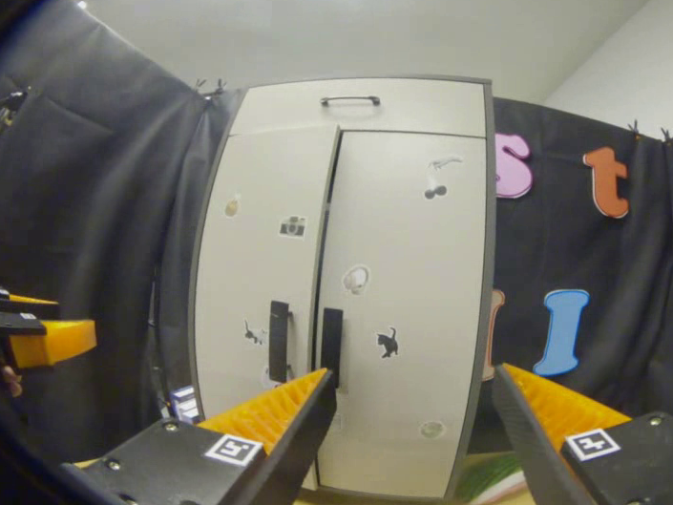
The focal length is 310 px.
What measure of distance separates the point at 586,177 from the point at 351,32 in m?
1.785

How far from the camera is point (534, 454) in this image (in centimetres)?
6.8

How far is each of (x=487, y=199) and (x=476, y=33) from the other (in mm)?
1837

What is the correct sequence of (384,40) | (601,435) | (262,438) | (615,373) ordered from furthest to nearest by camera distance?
(384,40), (615,373), (262,438), (601,435)

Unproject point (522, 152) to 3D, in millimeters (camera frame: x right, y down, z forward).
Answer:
(545, -350, 750)

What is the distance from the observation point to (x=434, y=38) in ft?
4.832

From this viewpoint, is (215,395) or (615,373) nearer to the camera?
(215,395)

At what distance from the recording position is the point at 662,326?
1.858 ft

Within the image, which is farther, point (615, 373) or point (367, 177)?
point (615, 373)

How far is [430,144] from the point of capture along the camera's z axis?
472mm

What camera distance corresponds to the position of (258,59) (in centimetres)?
186.2

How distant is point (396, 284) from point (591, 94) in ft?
6.486

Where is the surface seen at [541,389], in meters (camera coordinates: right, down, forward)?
(0.086, 0.072, 0.100)

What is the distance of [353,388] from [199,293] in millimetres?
327

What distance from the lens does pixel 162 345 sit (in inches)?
39.23

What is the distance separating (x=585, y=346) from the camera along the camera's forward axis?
683mm

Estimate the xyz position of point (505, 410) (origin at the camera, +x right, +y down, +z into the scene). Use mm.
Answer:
(74, 87, 110)

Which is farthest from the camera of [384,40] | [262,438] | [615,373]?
[384,40]

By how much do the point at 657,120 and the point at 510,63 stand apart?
4.076ft

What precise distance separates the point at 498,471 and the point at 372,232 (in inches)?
29.69

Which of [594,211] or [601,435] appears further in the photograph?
[594,211]

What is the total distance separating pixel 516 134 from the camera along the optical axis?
30.06 inches

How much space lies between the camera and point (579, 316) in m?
0.691
